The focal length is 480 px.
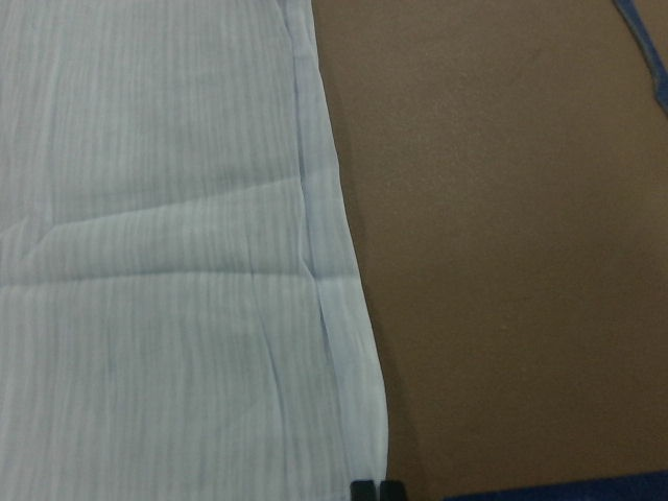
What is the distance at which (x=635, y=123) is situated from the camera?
195 millimetres

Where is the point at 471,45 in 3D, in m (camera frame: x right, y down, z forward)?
(0.062, -0.093, 0.220)

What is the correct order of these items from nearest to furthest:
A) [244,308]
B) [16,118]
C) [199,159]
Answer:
[244,308] → [199,159] → [16,118]

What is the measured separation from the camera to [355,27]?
0.232 m

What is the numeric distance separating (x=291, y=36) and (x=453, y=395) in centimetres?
17.9

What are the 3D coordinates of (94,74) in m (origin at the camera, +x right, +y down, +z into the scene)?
(-0.119, -0.086, 0.238)

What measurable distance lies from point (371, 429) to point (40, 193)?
6.86 inches

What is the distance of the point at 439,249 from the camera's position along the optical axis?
184 millimetres

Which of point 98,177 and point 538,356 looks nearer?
point 538,356

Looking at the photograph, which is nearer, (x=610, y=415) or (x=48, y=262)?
(x=610, y=415)

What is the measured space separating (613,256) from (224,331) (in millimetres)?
145

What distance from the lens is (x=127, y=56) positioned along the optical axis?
9.46 inches

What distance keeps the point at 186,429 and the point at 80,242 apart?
9.1 centimetres

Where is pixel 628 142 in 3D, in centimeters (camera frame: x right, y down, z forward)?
(11.7, -4.3, 19.2)

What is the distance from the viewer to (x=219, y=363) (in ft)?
0.578

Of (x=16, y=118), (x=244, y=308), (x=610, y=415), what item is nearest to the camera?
(x=610, y=415)

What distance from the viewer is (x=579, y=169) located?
19.0 cm

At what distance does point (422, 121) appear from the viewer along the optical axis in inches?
8.16

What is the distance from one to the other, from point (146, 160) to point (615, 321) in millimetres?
198

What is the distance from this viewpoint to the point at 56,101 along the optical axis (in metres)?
0.234

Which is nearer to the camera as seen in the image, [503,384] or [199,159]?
[503,384]

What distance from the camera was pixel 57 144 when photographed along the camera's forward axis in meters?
0.223

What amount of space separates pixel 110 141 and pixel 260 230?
8.8 centimetres
